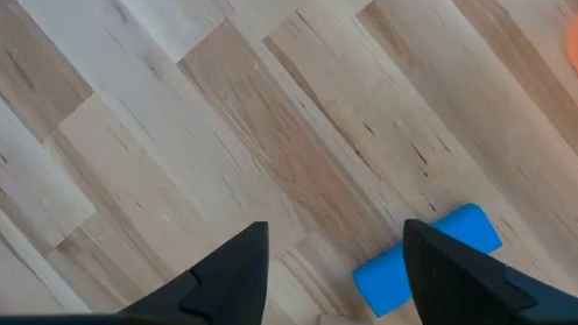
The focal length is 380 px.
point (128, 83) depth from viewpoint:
8.4 in
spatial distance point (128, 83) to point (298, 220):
4.8 in
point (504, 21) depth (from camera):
7.8 in
